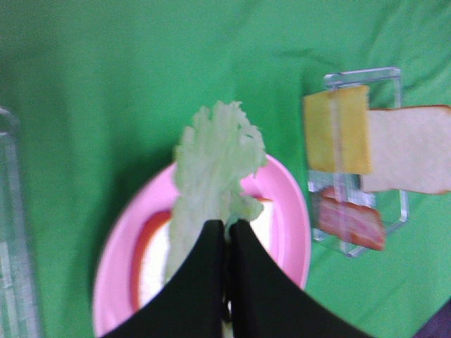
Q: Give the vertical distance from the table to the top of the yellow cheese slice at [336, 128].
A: 7.9 centimeters.
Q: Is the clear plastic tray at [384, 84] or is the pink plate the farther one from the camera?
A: The clear plastic tray.
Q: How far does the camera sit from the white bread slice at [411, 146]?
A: 40.2 centimeters.
